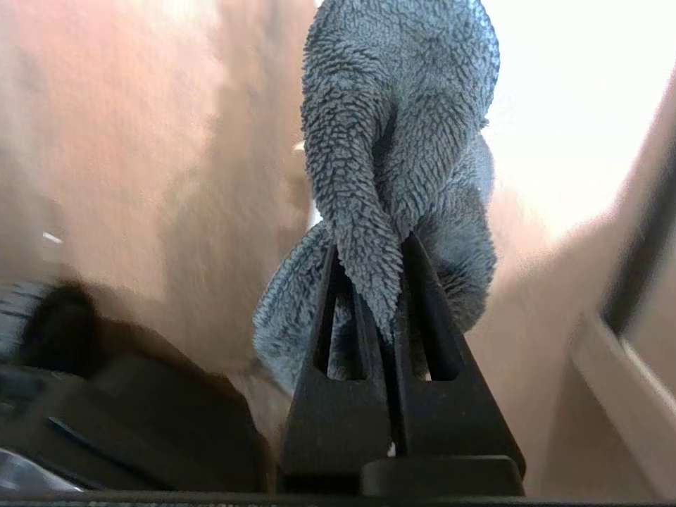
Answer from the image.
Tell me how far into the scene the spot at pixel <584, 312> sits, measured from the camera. 52.9 cm
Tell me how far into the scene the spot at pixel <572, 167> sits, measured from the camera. 46.0 cm
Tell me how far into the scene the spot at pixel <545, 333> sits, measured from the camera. 54.8 cm
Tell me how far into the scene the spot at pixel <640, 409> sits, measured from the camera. 40.7 cm
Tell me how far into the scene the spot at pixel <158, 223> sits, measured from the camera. 49.1 cm
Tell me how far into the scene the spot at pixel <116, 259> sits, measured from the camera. 51.2 cm
